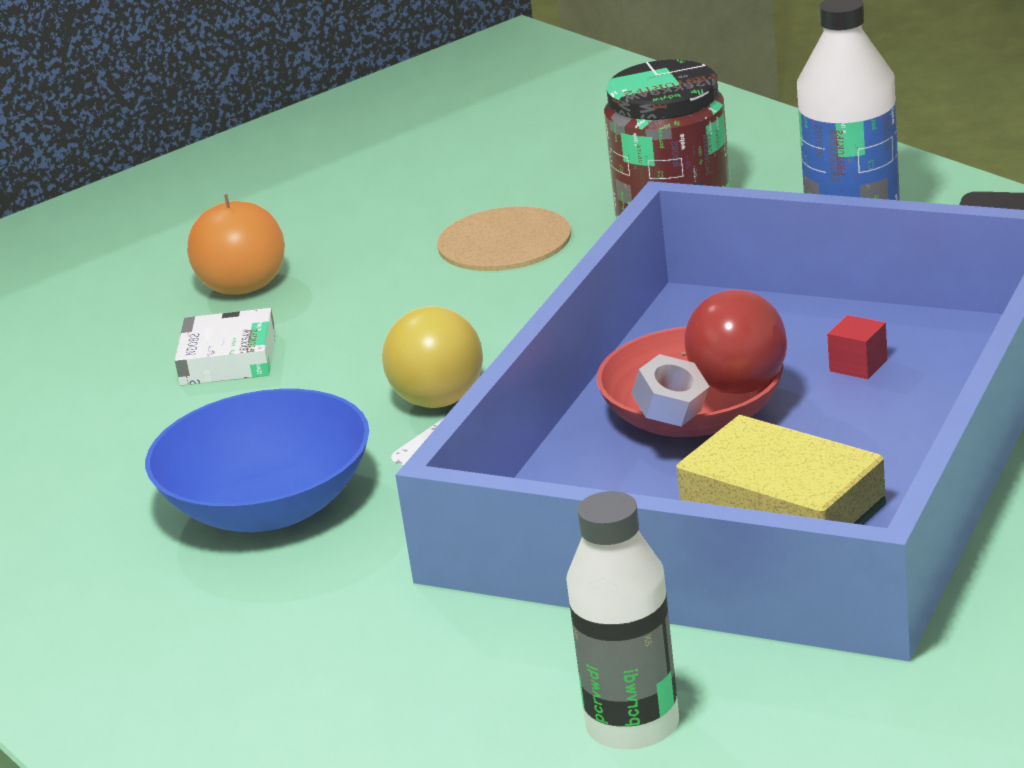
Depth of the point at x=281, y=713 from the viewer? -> approximately 4.3 ft
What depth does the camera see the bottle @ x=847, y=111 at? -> approximately 5.4 ft
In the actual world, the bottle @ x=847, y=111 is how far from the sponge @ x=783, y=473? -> approximately 1.2 ft
